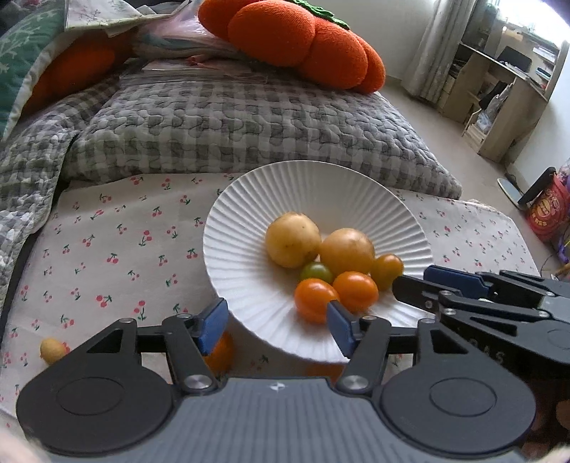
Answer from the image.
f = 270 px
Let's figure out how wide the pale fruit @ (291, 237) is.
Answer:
~49 mm
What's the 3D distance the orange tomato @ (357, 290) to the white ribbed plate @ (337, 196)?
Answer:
~123 mm
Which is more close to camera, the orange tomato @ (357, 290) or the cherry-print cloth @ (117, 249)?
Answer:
The orange tomato
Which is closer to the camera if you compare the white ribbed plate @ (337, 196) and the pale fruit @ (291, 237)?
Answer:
The pale fruit
